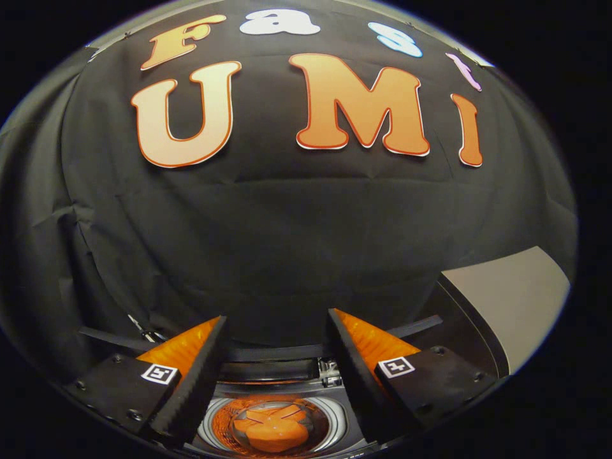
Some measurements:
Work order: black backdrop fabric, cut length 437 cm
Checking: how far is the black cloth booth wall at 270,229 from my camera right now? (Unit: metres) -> 0.512 m.
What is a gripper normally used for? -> It is used to grasp and hold objects.
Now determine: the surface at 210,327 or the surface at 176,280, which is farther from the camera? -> The surface at 176,280.
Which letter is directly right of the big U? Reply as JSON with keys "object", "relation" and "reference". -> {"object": "letter M", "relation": "right of", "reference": "letter U"}
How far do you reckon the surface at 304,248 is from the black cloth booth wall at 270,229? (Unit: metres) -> 0.104 m.
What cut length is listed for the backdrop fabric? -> The listed cut length is 437 cm.
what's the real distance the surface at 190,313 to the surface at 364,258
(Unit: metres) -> 0.645 m.
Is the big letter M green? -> No, it's orange.
